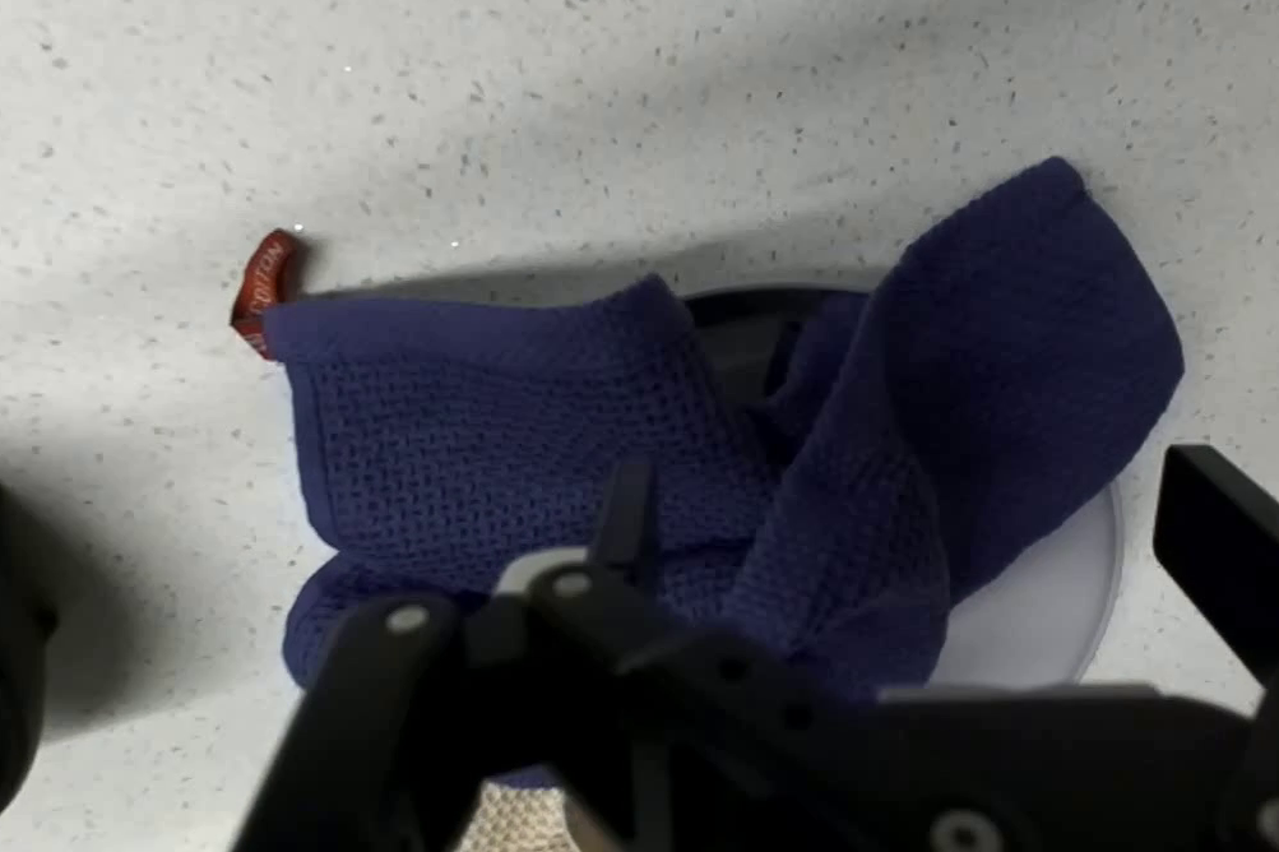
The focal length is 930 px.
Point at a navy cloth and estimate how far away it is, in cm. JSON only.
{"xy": [858, 492], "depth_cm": 22.5}
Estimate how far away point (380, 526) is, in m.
0.258
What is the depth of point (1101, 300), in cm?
27.3
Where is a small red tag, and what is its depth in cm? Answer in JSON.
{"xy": [263, 273], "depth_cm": 25.6}
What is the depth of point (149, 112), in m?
0.238
